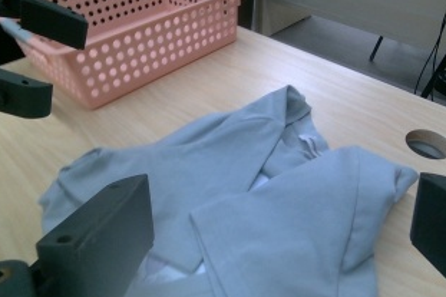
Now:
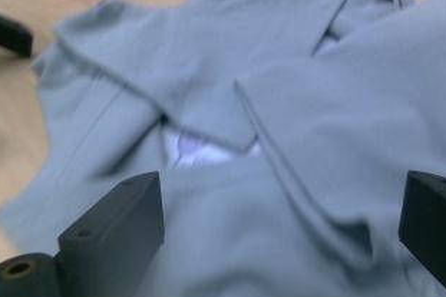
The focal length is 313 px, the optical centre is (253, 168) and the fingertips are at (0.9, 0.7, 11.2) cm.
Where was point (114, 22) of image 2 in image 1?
[104, 168]
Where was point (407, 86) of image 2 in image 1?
[306, 224]
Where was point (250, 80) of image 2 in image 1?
[200, 213]
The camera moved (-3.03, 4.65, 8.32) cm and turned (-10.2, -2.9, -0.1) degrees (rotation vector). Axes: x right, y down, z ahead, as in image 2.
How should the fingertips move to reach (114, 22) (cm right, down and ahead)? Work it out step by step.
Same point in image 1: (104, 168)
Lens distortion: small
With the camera's turn undone = (104, 168) rotated by (10.2, 2.9, 0.1) degrees = (121, 112)
Parallax in y = 112 - 22 = 90 px
Pixels from centre = 112 - 168 = -56 px
Depth = (focal length * move down - pixels from centre * move ahead) / parallax = (313 * 4.65 - (-56) * 8.32) / 90 = (1455.45 - (-465.92)) / 90 = 1921.37 / 90 = 21.3 cm
Right of the camera ≈ -9.6 cm
Down from the camera ≈ -10.1 cm
Offset = (right, down, depth) - fingertips = (-9.6, -10.1, 21.3) - (0.9, 0.7, 11.2) = (-10.5, -10.8, 10.1) cm
If I closed now, would that point be between the fingertips? no
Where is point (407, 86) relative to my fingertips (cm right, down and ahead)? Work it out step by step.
Same point in image 1: (306, 224)
Lens distortion: small
With the camera's turn undone = (306, 224) rotated by (10.2, 2.9, 0.1) degrees = (321, 168)
Parallax in x = 321 - 407 = -86 px
Pixels from centre = 321 - 253 = 68 px
Depth = (focal length * move right - pixels from centre * move ahead) / parallax = (313 * (-3.03) - 68 * 8.32) / (-86) = (-948.39 - 565.76) / (-86) = -1514.15 / (-86) = 17.6 cm
Right of the camera ≈ 8.8 cm
Down from the camera ≈ -4.7 cm
Offset = (right, down, depth) - fingertips = (8.8, -4.7, 17.6) - (0.9, 0.7, 11.2) = (7.9, -5.4, 6.4) cm
If I closed now, would that point be between the fingertips? no
